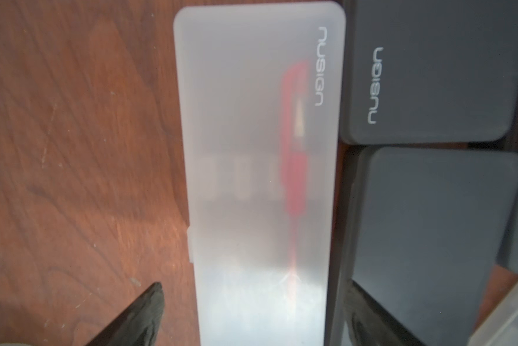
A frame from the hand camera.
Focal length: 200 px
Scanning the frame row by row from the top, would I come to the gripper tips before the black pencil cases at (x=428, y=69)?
no
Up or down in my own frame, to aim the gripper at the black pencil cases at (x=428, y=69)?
up
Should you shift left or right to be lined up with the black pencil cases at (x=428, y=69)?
right
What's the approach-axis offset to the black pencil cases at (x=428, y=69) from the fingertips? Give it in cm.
3.0
